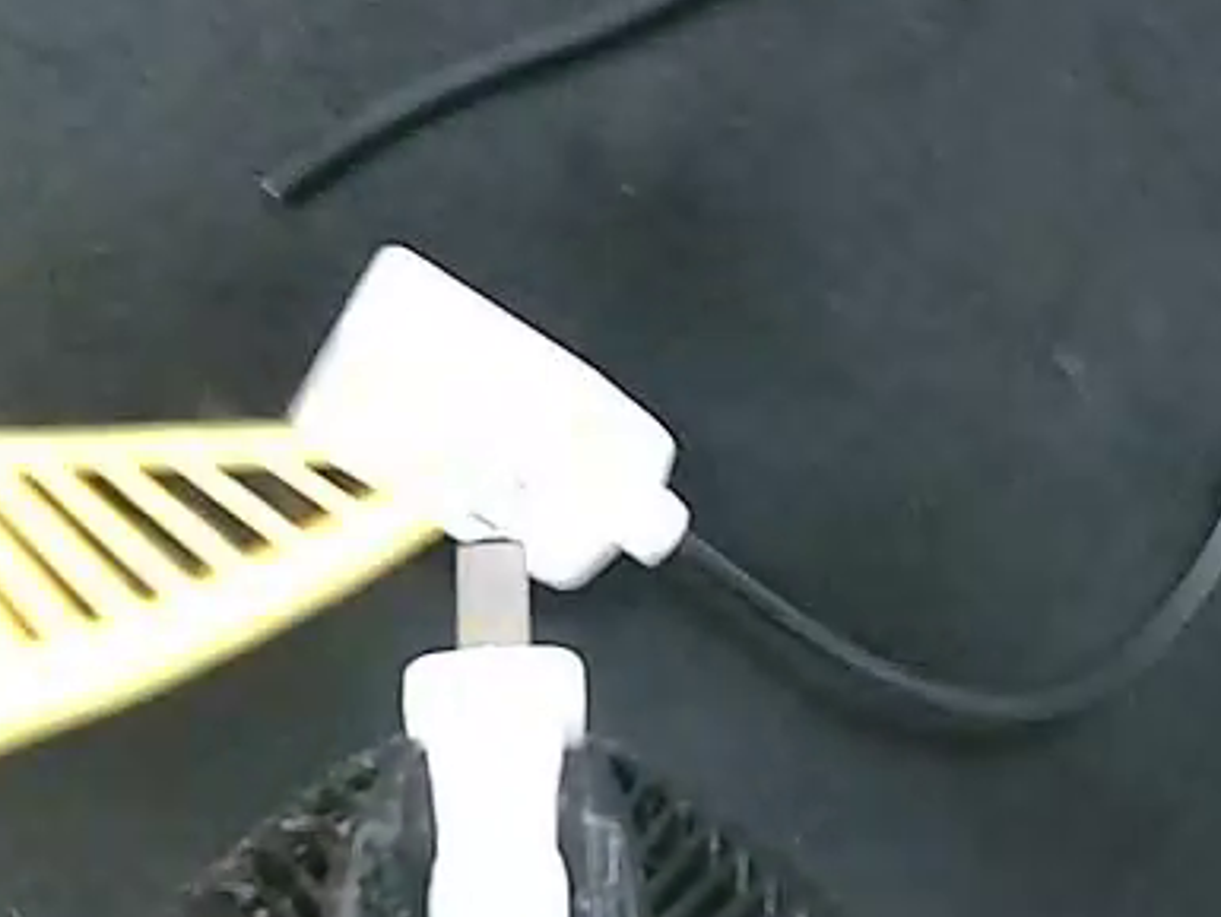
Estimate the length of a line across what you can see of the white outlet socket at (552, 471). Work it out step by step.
Physical span ≈ 5.9 cm
Endpoints: (332, 330), (674, 550)
Span in the image = √((674 - 332)² + (550 - 330)²) = 407 px
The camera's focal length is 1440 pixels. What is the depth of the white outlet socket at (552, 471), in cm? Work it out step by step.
Depth = focal length × physical span / span in the image = 1440 × 5.9 / 407 = 20.9 cm
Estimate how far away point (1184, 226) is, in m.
0.230
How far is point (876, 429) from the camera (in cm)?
23.1
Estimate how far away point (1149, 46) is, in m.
0.224
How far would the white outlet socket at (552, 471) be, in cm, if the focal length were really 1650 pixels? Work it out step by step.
Depth = focal length × physical span / span in the image = 1650 × 5.9 / 407 = 23.9 cm
